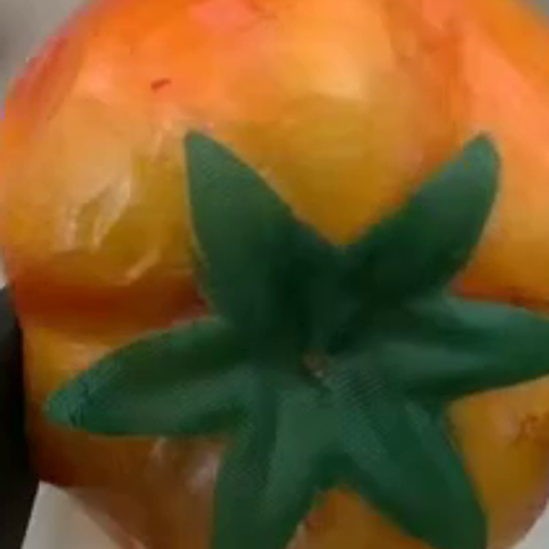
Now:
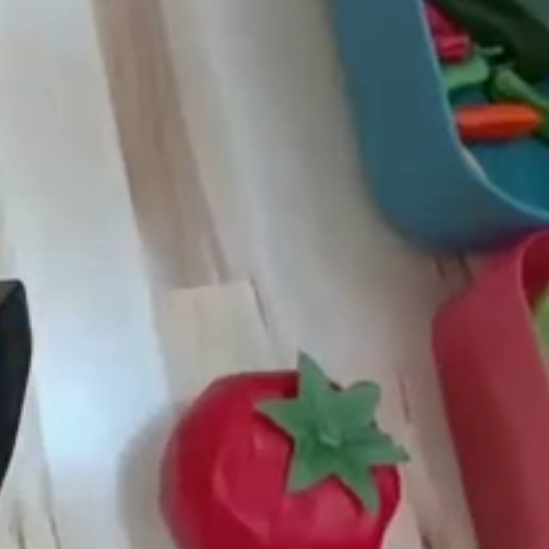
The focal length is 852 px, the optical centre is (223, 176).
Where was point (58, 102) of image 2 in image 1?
out of view
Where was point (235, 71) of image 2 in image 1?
out of view
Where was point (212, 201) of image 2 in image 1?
out of view
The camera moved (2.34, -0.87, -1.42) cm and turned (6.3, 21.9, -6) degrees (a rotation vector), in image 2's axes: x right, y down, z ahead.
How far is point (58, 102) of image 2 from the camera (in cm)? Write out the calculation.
Same point in image 1: out of view, so can't triangulate
Depth ~ 30.9 cm
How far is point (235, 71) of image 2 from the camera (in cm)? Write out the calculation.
Same point in image 1: out of view, so can't triangulate
Depth ~ 33.8 cm
